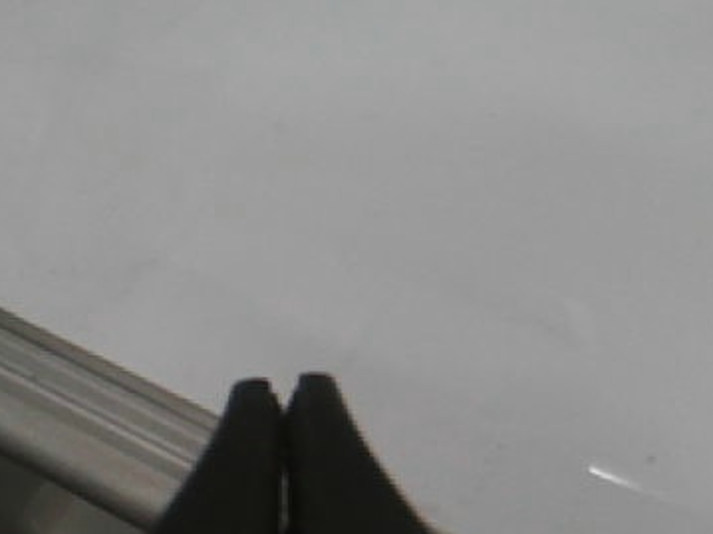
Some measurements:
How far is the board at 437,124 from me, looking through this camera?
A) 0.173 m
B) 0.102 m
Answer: A) 0.173 m
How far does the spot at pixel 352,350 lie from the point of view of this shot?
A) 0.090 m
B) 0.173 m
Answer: B) 0.173 m
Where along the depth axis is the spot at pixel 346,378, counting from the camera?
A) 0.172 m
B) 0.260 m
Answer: A) 0.172 m
